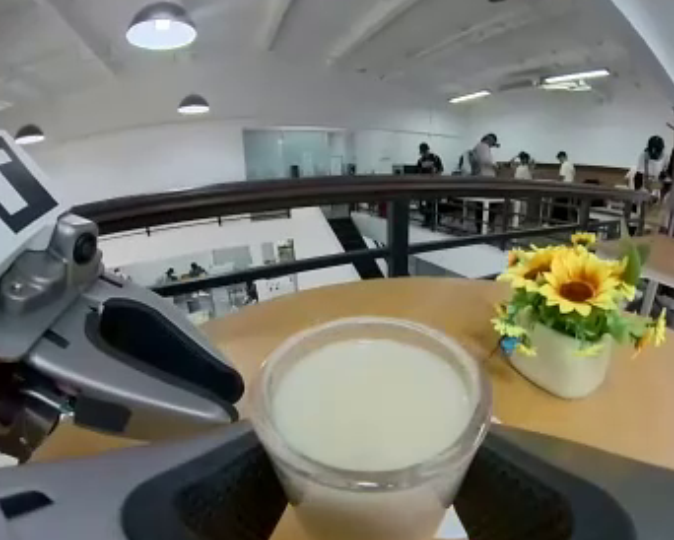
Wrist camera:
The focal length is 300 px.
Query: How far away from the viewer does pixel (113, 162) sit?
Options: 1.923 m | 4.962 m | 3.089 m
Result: 4.962 m
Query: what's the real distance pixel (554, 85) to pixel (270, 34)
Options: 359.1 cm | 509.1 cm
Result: 509.1 cm
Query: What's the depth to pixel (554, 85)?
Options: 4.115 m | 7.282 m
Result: 4.115 m
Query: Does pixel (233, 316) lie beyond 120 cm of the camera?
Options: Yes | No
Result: No
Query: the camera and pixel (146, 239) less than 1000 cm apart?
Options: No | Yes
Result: Yes
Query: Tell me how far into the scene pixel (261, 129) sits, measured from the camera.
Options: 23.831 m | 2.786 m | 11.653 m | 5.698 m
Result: 5.698 m
